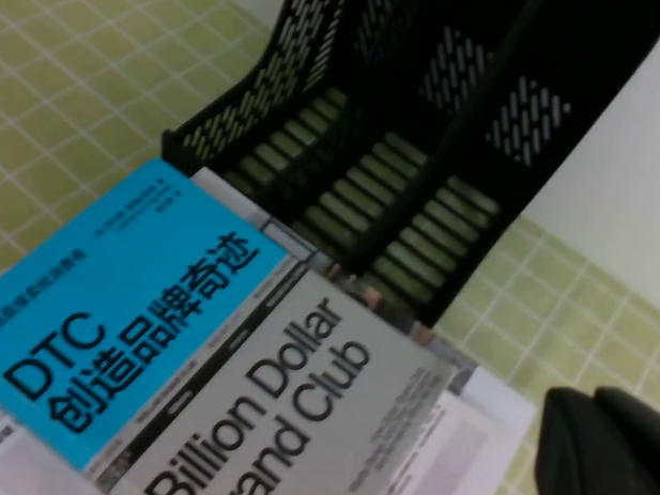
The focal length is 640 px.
Of the two, the spot at 513,466 and the spot at 103,369, which is closest to the camera?
spot at 103,369
Give the 3D distance separating the spot at 581,155 and the spot at 545,297. In centimeters, please. Number only.
13.6
Give me the range from the camera to the spot at 260,170. In centimeters, please. Number only.
61.5
Range to the spot at 455,35? In centimeters, please. Number only.
59.7
